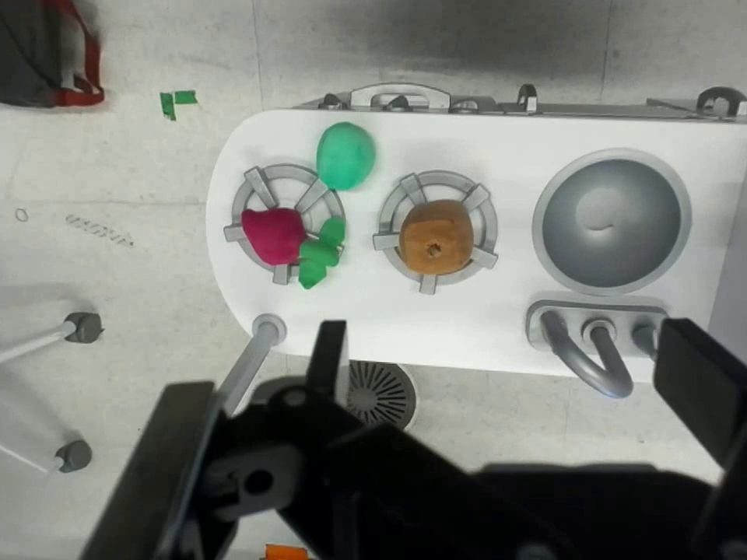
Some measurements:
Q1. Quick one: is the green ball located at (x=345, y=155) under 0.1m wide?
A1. yes

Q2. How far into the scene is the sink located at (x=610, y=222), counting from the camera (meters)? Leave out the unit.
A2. 0.627

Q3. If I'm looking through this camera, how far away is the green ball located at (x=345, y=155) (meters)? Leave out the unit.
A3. 0.567

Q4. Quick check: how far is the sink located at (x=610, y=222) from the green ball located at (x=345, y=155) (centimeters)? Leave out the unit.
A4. 29.7

